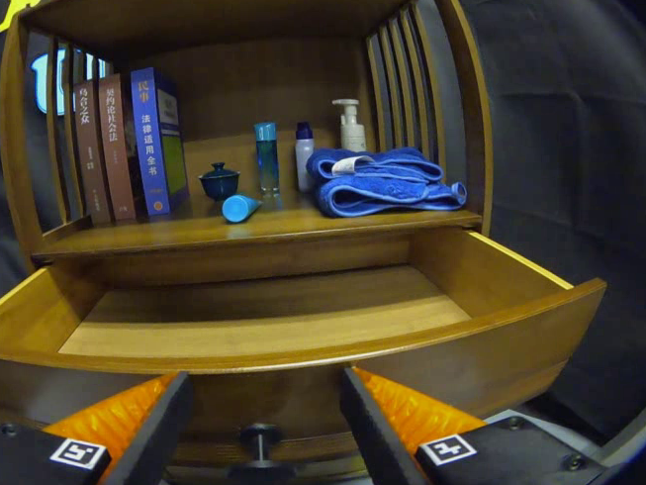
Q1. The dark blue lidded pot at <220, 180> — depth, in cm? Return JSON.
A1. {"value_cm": 53.1}

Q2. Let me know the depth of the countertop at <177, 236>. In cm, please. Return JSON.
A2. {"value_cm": 34.5}

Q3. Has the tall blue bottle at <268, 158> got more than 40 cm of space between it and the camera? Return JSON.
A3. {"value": true}

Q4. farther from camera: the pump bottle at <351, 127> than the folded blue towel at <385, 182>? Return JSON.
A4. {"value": true}

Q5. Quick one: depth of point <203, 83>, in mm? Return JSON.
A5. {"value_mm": 565}

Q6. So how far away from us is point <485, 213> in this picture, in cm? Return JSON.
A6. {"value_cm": 35.8}

